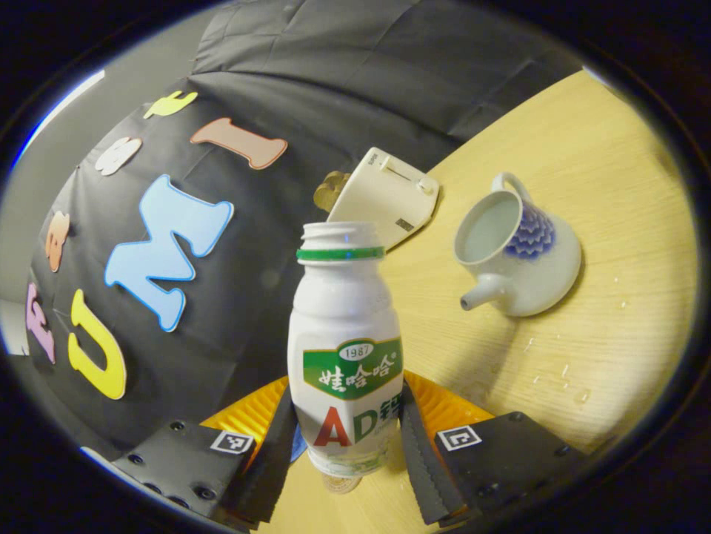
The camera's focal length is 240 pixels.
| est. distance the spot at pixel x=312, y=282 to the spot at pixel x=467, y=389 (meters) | 0.153 |
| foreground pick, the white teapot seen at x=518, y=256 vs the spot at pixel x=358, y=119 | white teapot seen at x=518, y=256 |
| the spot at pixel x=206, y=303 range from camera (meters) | 0.479 |
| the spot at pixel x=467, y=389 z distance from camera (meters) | 0.144 |
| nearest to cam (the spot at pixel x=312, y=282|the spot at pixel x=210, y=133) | spot at pixel x=312, y=282 |
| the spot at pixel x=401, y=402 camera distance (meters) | 0.102 |
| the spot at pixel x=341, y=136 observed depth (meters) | 0.622 |
